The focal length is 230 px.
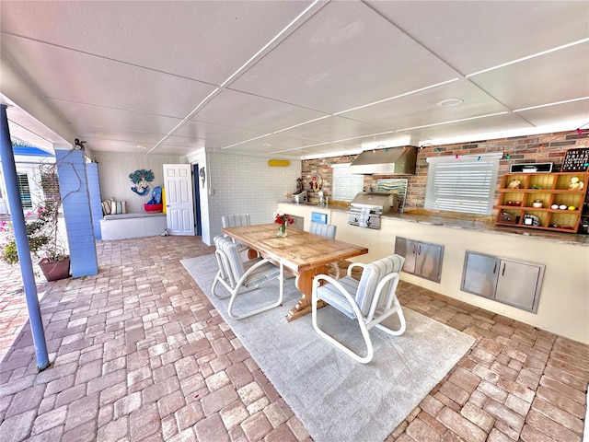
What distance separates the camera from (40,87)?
1802 mm

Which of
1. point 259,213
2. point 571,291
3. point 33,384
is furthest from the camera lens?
point 259,213

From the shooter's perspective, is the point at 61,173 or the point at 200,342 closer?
the point at 200,342

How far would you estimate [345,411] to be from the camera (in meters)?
1.53

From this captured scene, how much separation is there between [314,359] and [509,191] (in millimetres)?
3213

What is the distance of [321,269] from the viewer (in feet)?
8.89

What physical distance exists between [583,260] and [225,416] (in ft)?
11.1

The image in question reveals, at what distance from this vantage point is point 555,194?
2.73m

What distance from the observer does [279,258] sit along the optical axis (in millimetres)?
2412

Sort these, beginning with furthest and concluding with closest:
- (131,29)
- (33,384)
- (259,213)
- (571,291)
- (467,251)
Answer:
(259,213) > (467,251) > (571,291) > (33,384) > (131,29)

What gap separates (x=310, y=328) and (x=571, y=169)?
337 centimetres

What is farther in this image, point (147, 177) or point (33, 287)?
point (147, 177)

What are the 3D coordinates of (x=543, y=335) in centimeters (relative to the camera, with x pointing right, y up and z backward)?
(253, -117, -234)

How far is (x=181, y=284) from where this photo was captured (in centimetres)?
330

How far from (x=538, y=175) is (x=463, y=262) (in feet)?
4.60

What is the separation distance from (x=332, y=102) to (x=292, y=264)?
153cm

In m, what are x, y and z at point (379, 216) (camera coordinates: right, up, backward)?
(1.41, 0.07, -3.80)

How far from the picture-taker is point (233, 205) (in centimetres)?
568

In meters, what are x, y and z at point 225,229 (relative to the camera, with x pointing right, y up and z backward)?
(-1.12, -0.14, -3.75)

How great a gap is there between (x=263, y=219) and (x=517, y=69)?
546 centimetres

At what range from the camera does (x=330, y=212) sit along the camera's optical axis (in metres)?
4.76

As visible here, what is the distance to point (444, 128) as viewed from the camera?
2883mm

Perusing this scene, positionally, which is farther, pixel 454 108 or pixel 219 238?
pixel 219 238
